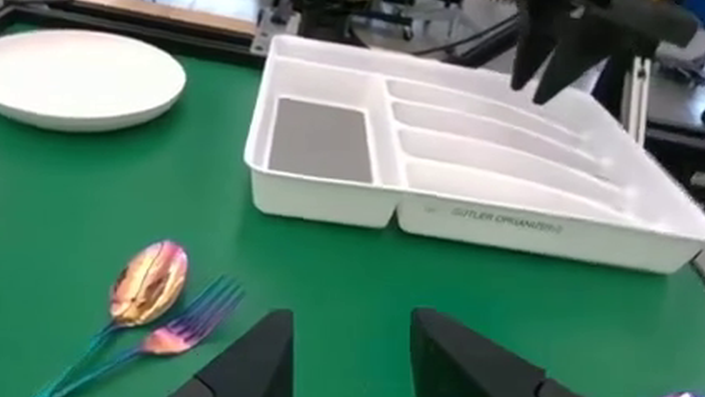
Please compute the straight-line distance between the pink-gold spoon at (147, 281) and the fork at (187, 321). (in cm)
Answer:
3.5 centimetres or so.
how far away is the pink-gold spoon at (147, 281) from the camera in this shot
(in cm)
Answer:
It's about 31.9 centimetres away.
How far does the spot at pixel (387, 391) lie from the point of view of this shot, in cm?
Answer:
It's roughly 32.2 centimetres from the lens.
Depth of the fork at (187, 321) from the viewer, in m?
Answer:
0.324 metres or so.
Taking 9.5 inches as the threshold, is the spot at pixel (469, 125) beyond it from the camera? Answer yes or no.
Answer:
yes
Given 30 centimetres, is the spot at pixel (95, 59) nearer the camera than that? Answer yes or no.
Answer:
no
